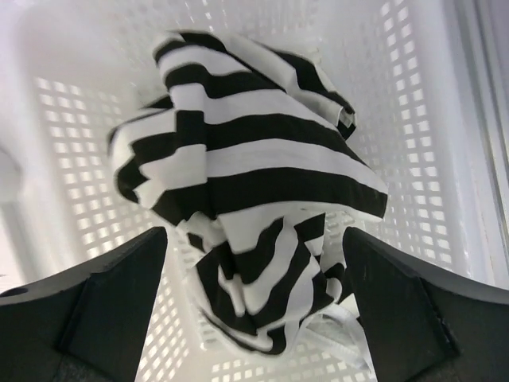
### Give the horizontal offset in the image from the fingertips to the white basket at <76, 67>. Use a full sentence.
Centering the tool tip on the white basket at <76, 67> calls for a sideways translation of 12.7 cm to the left.

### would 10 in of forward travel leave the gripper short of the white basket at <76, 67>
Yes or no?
no

